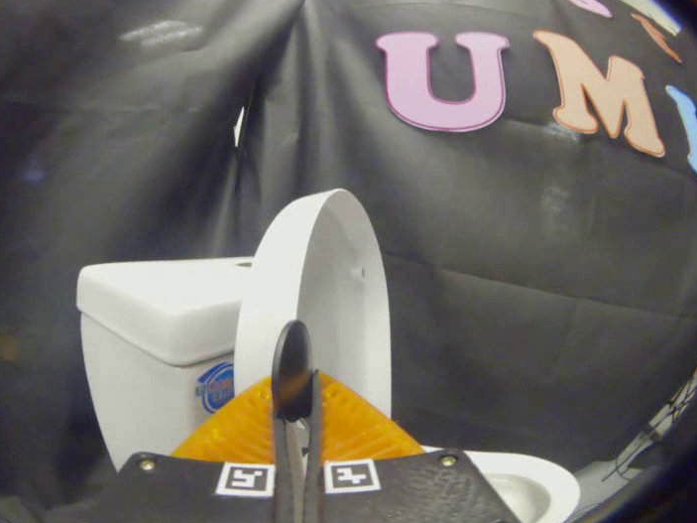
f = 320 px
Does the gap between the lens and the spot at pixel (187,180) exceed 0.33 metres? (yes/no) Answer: yes
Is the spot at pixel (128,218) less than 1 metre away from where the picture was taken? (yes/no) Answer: yes
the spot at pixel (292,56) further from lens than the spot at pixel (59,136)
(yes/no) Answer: yes
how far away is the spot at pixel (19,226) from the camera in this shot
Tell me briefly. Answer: Estimated at 0.284 metres.
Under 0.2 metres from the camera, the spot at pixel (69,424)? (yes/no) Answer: no
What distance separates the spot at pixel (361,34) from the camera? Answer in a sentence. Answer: The depth is 0.667 metres.
